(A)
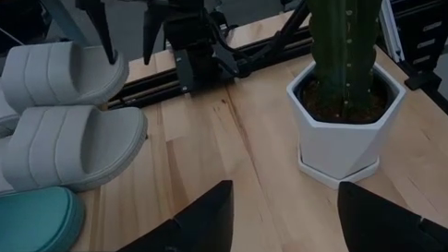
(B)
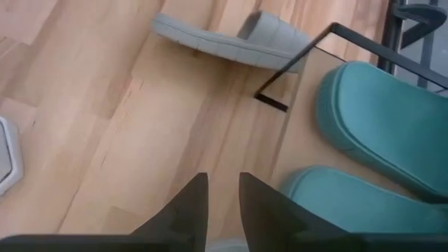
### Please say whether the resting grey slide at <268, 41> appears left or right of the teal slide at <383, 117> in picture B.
Left.

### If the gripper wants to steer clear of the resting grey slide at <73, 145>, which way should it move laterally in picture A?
Right.

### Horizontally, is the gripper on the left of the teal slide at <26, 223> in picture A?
No.

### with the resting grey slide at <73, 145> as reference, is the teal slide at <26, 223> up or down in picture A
Down.

